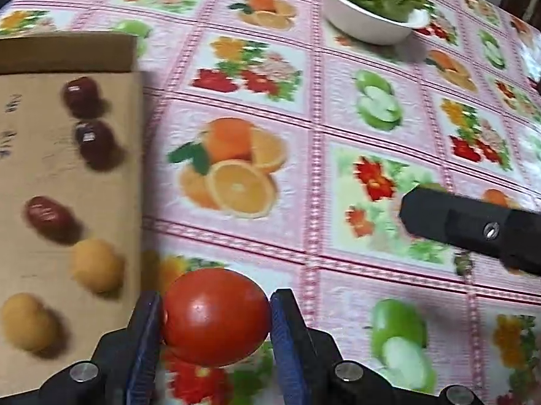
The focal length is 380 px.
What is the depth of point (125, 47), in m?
0.287
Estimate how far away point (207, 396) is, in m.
0.168
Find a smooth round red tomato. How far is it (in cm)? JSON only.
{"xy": [218, 316], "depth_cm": 10.5}
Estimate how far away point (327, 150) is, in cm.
27.9
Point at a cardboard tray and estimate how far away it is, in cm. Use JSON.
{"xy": [20, 150], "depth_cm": 23.6}
